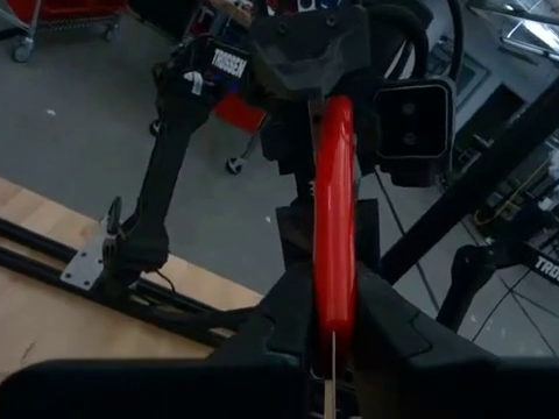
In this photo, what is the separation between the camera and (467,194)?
54.6 centimetres

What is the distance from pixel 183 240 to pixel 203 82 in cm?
141.6

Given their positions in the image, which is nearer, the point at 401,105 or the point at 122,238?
the point at 401,105

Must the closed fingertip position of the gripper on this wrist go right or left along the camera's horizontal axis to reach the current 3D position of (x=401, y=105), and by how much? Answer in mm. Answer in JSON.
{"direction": "right", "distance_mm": 66}

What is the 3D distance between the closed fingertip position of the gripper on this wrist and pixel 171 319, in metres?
0.60

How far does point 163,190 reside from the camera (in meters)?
0.58

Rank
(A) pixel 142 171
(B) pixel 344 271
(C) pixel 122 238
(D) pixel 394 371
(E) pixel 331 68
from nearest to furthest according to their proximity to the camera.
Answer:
(D) pixel 394 371
(B) pixel 344 271
(E) pixel 331 68
(C) pixel 122 238
(A) pixel 142 171

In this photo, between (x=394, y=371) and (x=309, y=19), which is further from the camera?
(x=309, y=19)

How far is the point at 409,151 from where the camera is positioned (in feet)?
0.82

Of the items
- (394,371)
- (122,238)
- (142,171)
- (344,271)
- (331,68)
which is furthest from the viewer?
(142,171)

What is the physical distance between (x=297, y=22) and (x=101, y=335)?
1.874 ft

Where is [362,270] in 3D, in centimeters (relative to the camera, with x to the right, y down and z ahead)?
(2.2, 1.6, 9.7)

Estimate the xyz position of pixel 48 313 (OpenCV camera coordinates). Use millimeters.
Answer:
(-350, 158, 577)

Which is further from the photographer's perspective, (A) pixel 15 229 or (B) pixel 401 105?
(A) pixel 15 229

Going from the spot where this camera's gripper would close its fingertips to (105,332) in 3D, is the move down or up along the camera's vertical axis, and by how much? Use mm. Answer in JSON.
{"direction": "down", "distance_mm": 175}

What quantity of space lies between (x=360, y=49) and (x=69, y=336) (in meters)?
0.58

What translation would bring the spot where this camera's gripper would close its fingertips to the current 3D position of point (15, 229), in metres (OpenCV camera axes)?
(-0.445, 0.014, 0.517)

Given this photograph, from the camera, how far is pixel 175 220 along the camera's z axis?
194.5cm

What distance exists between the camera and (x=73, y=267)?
621 mm

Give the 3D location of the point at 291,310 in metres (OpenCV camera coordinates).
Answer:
(0.002, 0.020, 0.073)

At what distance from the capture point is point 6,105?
6.261 feet

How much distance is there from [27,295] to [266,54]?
578mm

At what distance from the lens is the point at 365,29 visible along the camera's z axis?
7.82 inches

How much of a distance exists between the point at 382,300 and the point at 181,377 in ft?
0.17

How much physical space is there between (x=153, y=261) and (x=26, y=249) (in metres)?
0.22

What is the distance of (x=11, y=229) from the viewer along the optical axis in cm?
62.3

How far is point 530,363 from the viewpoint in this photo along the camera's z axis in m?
0.04
